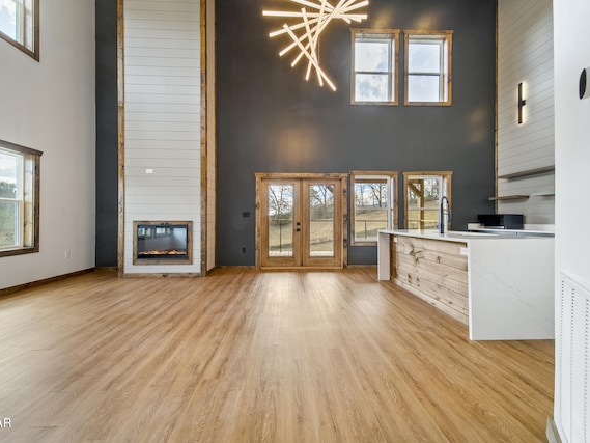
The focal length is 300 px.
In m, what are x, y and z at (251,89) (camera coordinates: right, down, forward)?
(-0.97, -2.92, 6.60)

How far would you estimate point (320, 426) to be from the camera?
60.4 inches

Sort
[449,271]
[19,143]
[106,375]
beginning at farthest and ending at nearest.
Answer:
[19,143] > [449,271] > [106,375]

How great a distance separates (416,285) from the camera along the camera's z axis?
13.7 ft

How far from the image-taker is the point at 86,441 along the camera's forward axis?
4.72ft

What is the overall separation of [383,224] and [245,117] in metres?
3.91

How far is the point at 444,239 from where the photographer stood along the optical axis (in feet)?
10.5

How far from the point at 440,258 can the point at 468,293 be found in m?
0.65

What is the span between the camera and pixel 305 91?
6.62m

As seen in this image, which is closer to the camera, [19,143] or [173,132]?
[19,143]

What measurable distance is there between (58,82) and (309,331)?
20.3 feet

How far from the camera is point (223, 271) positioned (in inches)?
247

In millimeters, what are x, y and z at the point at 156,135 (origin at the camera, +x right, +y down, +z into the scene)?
(-2703, -1674, 5802)

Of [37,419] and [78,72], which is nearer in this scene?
[37,419]

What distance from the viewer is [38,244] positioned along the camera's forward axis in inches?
195

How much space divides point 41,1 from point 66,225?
3.85 meters

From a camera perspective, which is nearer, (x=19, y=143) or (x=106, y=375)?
(x=106, y=375)

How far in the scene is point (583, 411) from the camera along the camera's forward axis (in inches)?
44.3

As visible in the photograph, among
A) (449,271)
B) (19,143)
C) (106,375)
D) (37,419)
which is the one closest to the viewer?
(37,419)

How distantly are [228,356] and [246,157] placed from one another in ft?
16.3

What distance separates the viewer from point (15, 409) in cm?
169

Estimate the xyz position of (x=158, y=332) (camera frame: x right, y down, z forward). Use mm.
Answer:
(-1309, 1060, 2852)

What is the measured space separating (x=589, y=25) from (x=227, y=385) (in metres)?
2.55
